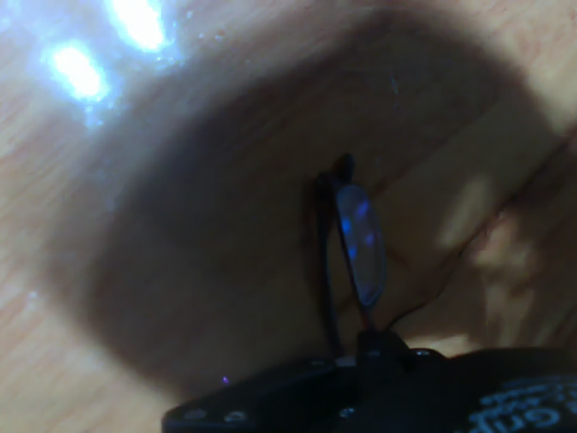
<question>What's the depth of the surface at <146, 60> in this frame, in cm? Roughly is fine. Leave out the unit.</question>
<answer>20</answer>
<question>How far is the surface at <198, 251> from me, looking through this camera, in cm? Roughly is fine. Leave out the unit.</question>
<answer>22</answer>
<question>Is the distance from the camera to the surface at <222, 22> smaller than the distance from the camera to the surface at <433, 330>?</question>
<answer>Yes</answer>
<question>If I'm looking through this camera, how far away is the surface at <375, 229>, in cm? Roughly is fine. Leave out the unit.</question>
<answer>23</answer>
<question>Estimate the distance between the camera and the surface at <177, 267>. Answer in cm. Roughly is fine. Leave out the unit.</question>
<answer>22</answer>
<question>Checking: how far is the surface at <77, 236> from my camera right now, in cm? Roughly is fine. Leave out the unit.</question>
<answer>21</answer>
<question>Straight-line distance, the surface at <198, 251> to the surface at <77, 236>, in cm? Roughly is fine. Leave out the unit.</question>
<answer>5</answer>
